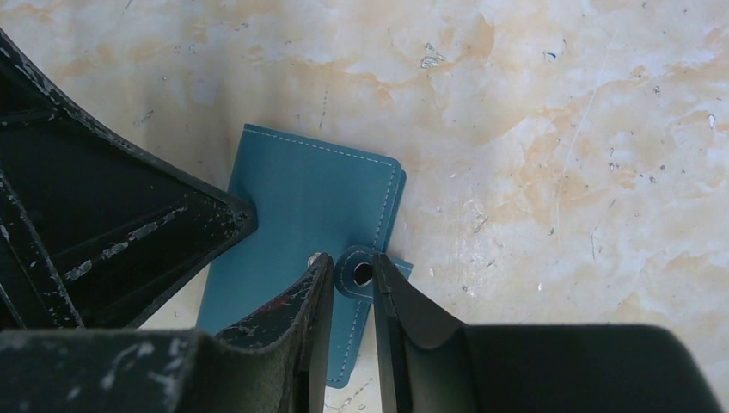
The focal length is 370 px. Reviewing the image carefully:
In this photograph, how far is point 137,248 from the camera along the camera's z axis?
116 mm

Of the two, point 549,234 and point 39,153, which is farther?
point 549,234

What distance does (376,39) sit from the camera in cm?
17.7

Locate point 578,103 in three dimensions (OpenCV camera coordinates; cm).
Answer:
(10.3, -5.1, 17.8)

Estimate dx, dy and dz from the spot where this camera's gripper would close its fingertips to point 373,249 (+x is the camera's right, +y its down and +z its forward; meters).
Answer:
(0.008, -0.003, 0.013)

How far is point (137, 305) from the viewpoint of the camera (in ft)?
0.374

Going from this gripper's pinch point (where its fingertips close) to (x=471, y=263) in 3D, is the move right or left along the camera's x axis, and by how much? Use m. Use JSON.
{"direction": "right", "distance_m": 0.056}

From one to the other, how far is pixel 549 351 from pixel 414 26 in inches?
6.91

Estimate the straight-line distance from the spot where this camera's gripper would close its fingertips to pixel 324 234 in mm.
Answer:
22

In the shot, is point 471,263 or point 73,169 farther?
point 471,263

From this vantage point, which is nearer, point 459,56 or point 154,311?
point 154,311

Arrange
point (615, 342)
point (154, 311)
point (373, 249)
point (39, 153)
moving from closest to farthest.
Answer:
point (615, 342), point (39, 153), point (154, 311), point (373, 249)

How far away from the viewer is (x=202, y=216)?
13.9 centimetres

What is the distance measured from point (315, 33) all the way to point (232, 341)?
15.3cm

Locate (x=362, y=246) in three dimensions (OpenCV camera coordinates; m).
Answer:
(-0.001, 0.016, 0.161)

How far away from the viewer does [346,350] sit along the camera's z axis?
172mm

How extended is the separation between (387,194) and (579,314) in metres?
0.115

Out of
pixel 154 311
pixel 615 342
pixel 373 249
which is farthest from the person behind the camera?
pixel 373 249

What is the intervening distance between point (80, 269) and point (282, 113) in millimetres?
109

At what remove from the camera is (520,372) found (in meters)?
0.032

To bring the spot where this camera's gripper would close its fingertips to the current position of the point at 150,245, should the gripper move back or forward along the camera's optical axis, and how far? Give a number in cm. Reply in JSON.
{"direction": "back", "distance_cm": 2.9}

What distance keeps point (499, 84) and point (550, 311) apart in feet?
0.371

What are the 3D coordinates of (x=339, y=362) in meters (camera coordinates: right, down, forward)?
(-0.012, 0.072, 0.173)

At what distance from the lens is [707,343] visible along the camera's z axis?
7.18 inches

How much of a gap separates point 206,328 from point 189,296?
2.0 cm

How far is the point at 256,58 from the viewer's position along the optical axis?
7.00 inches

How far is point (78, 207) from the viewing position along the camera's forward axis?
0.337 ft
